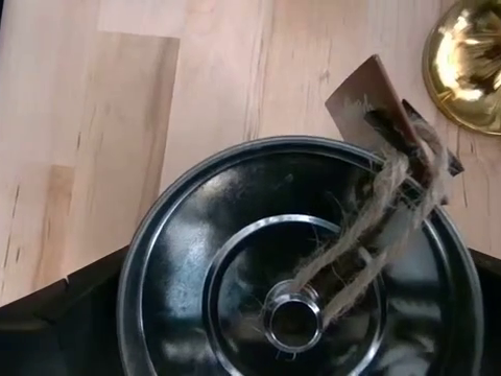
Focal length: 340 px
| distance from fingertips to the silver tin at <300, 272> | 3.1 cm. |
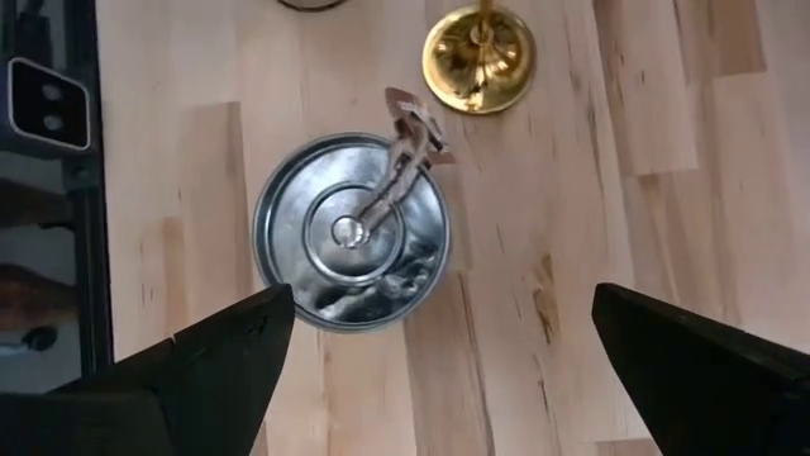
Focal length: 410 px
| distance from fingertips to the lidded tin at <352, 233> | 5.7 cm. |
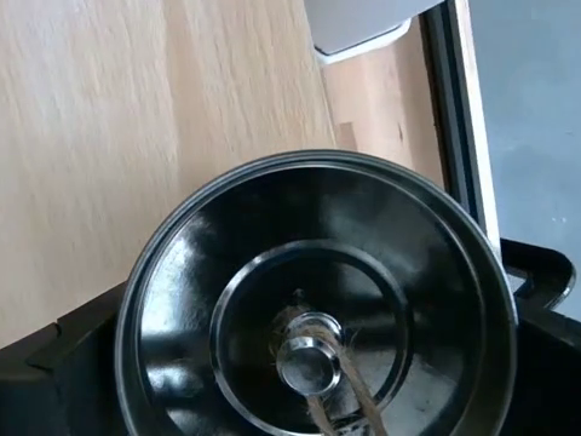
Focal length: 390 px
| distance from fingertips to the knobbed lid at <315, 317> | 3.5 cm. |
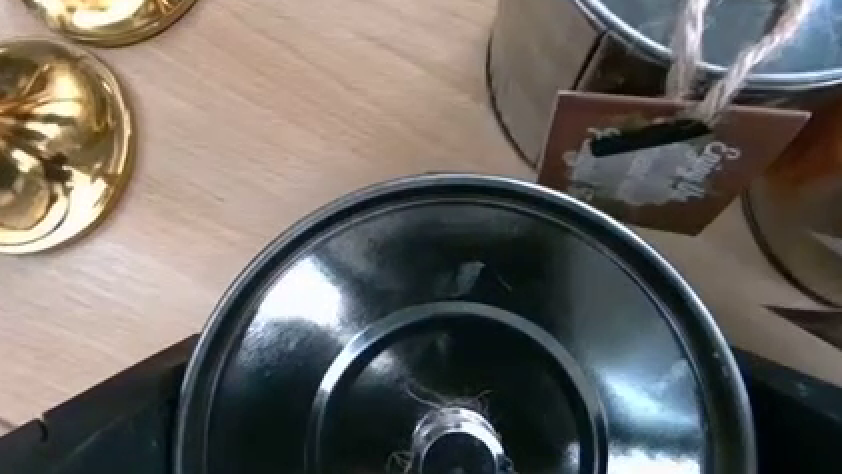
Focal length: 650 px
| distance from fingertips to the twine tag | 5.0 cm. |
